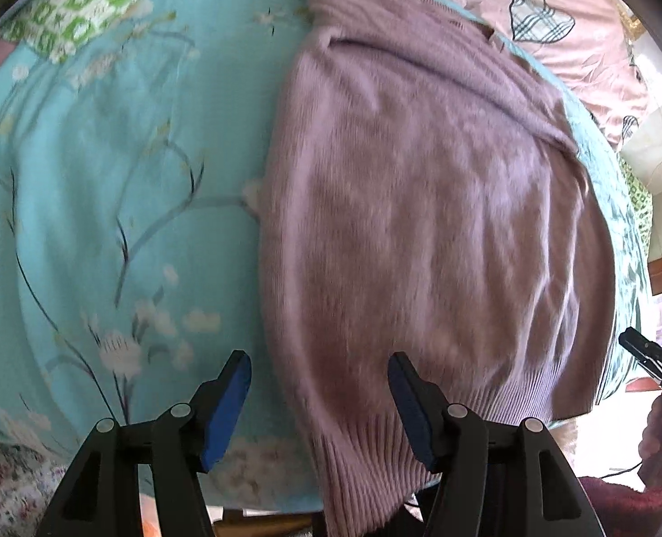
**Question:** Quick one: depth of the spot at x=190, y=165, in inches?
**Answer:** About 5.6 inches

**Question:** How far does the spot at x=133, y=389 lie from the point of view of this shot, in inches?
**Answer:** About 4.3 inches

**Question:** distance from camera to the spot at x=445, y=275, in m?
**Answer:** About 0.170 metres

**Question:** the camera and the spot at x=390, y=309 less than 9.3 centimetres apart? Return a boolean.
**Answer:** False

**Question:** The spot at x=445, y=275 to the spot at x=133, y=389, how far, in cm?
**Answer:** About 19.8 centimetres

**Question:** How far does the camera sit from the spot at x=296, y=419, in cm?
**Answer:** About 12.5 centimetres

